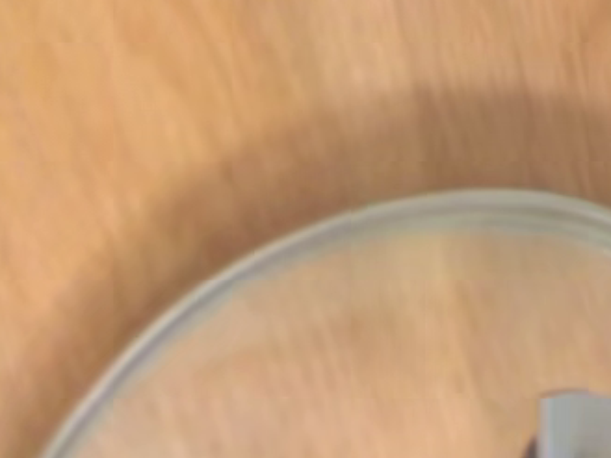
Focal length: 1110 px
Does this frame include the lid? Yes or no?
Yes.

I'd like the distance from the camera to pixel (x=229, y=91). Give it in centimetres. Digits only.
16.1

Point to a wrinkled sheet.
Wrinkled sheet not found.

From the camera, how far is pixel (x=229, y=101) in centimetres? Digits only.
16.1

